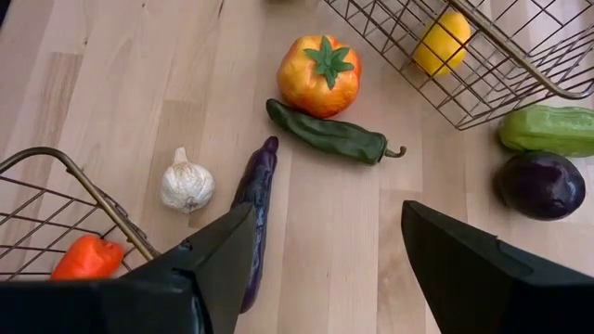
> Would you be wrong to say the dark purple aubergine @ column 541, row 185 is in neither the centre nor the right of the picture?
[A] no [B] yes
[B] yes
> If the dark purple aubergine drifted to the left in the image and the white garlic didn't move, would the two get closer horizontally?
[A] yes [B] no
[A] yes
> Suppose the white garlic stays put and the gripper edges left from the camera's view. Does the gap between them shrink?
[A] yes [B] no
[A] yes
